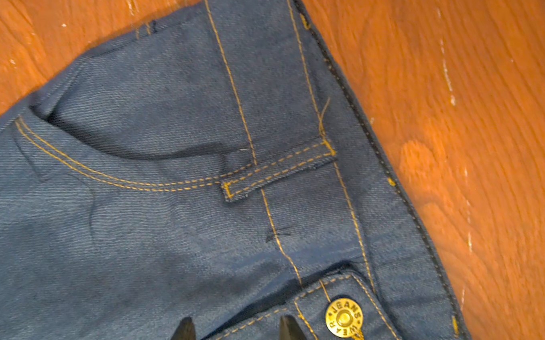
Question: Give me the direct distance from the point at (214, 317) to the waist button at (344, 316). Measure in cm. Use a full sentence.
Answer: distance from the point at (214, 317) to the waist button at (344, 316) is roughly 7.3 cm

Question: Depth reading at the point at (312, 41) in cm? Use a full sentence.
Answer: The point at (312, 41) lies at roughly 14.6 cm from the camera.

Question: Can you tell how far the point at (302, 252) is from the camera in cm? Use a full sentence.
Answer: The point at (302, 252) has a depth from the camera of 14.8 cm.

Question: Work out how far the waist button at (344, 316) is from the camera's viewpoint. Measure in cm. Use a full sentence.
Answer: Looking through the camera, the waist button at (344, 316) is about 15.2 cm away.

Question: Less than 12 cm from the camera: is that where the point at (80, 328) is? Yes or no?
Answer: No

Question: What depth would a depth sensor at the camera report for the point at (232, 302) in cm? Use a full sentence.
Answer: Relative to the camera, the point at (232, 302) sits at a depth of 15.1 cm.

